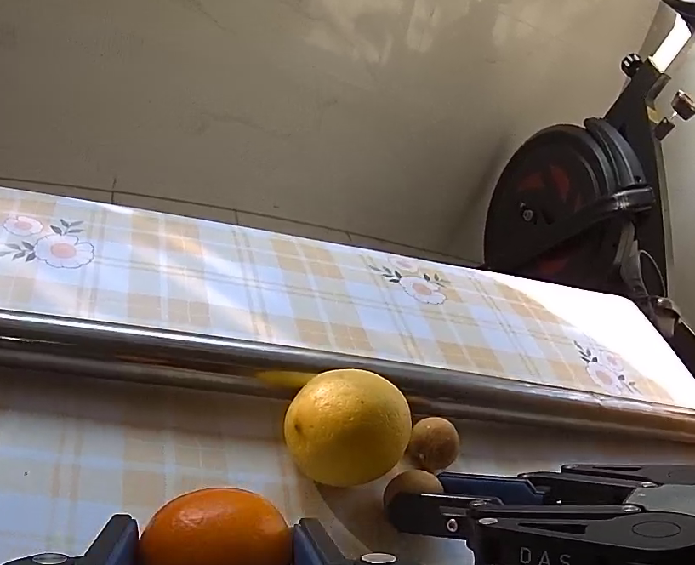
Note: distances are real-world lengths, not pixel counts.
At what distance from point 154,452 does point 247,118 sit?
123.1 cm

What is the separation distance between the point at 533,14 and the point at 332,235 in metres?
0.778

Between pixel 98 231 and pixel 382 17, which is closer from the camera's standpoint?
pixel 98 231

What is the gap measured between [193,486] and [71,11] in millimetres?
1223

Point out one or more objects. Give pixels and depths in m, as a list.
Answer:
- orange [215,555]: 0.123 m

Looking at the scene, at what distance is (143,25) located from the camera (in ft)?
4.035

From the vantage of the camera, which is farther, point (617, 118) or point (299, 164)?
point (299, 164)

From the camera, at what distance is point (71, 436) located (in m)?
0.261

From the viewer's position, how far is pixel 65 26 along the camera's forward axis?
117.9 centimetres

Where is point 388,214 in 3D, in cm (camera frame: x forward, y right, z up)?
(164.4, 10.8, 17.7)

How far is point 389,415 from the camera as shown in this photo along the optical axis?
0.925 feet

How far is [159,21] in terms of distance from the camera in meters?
1.234

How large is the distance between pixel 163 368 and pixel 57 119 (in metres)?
1.196

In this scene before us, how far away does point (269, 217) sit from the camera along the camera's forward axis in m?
1.563

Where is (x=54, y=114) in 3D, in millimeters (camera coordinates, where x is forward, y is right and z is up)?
(1275, -625, 393)

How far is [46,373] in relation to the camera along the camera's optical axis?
0.284 meters

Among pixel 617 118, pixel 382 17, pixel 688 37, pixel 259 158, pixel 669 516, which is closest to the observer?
pixel 669 516

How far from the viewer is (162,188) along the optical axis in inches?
56.86
